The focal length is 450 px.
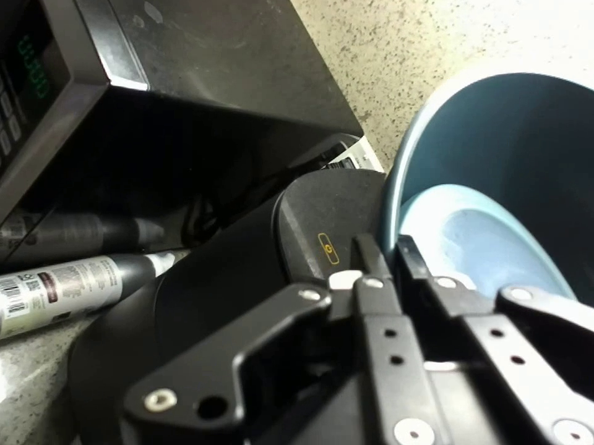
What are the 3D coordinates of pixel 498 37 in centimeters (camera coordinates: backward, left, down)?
(-45.6, -20.4, -18.7)

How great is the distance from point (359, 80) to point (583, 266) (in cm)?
37.6

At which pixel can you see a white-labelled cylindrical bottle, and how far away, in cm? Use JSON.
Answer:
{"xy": [67, 293], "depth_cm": 41.1}

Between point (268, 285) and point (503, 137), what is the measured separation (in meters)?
0.15

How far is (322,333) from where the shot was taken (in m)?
0.12

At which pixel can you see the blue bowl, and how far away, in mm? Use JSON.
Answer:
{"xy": [561, 167], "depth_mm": 232}

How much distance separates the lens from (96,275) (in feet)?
1.44

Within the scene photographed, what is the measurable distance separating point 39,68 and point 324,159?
31.8 centimetres

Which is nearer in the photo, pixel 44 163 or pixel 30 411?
pixel 44 163

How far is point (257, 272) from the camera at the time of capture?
0.932 feet

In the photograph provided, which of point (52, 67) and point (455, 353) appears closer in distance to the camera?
point (455, 353)

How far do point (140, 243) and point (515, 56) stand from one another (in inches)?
17.25

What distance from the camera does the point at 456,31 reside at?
18.88 inches

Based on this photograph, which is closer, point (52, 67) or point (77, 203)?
point (52, 67)

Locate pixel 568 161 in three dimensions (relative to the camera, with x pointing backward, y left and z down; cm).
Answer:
(-23.1, -13.9, -3.1)

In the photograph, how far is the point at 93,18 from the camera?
264mm

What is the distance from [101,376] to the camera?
0.38 metres

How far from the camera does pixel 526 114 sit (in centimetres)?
22.2

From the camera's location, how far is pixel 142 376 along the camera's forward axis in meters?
0.34
